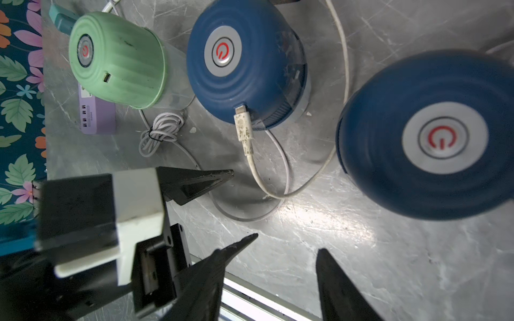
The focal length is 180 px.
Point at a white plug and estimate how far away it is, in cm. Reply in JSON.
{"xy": [243, 122], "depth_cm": 11.8}
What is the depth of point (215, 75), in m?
0.121
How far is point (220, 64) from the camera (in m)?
0.119
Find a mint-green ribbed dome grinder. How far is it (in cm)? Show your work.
Location: (119, 60)
Opposite edges: (118, 103), (145, 27)
Apparent span = sqrt((145 - 118)**2 + (103 - 27)**2) = 81 px
Real span ~ 8.3 cm
Distance from the camera = focal length * real span / apparent span = 180 * 8.3 / 81 = 18.4 cm
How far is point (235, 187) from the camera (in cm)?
25.7
